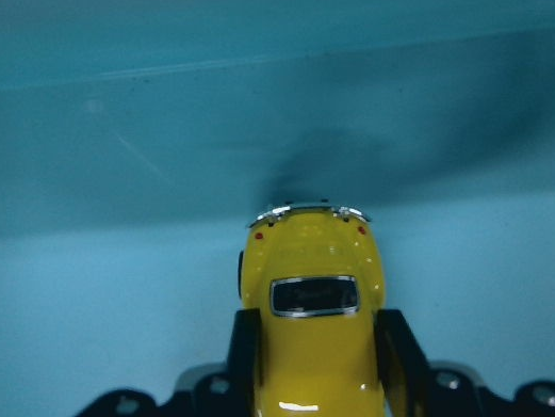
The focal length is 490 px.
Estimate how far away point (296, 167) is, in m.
0.188
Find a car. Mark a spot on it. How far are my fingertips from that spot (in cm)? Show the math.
Where the fingertips would meet: at (318, 343), depth ~ 16.0 cm
Car: at (311, 272), depth ~ 15.2 cm
Ahead = object depth - fingertip depth = 15.2 - 16.0 = -0.8 cm
Right of the fingertips ~ -0.3 cm
Down from the fingertips ~ -2.5 cm
Total distance = sqrt(ahead**2 + right**2 + down**2) = sqrt((-0.8)**2 + (-0.3)**2 + (-2.5)**2) = 2.6 cm
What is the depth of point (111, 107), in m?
0.191
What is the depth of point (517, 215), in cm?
18.3
